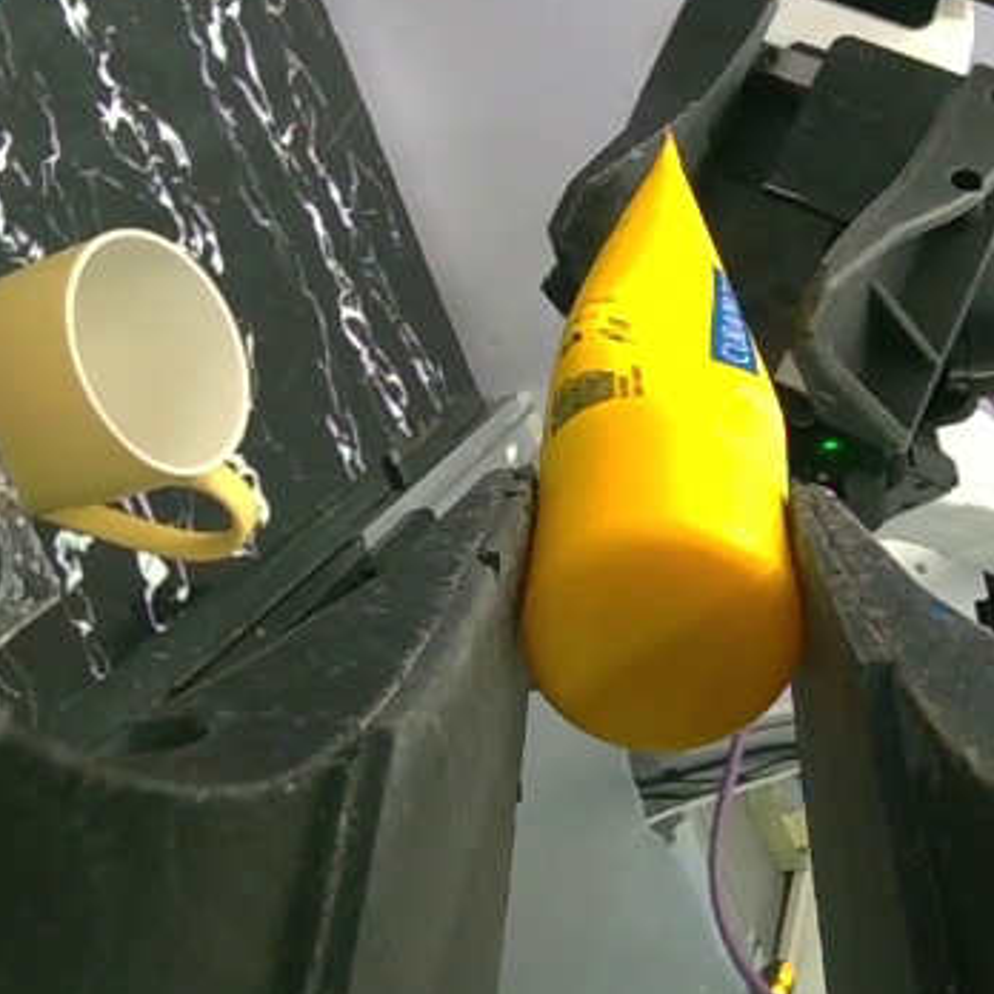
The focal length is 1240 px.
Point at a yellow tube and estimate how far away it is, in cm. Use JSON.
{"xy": [661, 595], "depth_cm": 11.8}
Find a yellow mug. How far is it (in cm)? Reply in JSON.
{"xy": [107, 329], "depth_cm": 40.7}
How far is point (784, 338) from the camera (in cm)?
30.5
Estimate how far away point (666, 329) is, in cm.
15.9
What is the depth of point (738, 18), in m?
0.318
